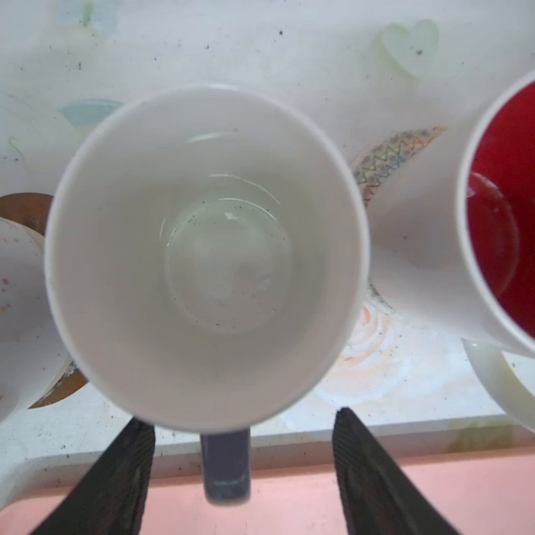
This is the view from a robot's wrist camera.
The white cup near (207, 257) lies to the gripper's left.
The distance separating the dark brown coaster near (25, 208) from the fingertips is 6 inches.
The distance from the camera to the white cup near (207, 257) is 6 inches.
